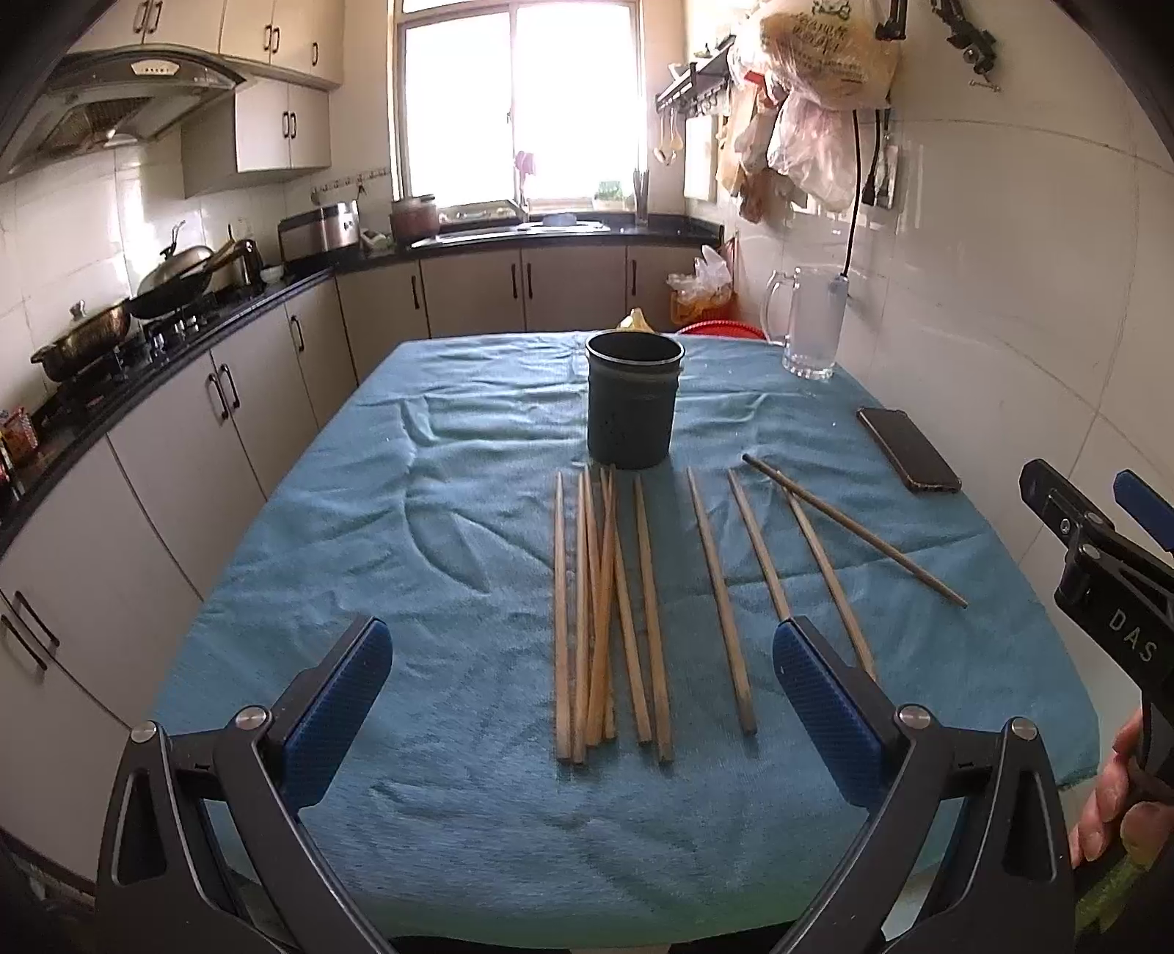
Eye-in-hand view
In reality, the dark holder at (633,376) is 70 millimeters wide.
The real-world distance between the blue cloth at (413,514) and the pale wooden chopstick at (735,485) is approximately 265 millimeters.
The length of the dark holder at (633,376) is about 123 millimeters.
